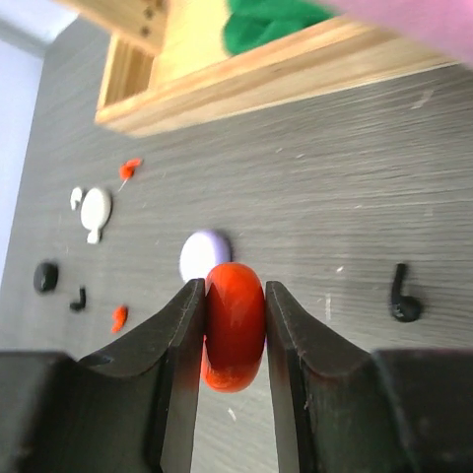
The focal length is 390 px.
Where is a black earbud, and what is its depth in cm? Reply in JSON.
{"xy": [407, 309], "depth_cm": 20.3}
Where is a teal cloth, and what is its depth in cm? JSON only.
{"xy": [258, 22], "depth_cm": 28.7}
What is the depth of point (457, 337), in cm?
19.3
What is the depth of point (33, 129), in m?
0.758
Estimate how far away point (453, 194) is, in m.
0.205
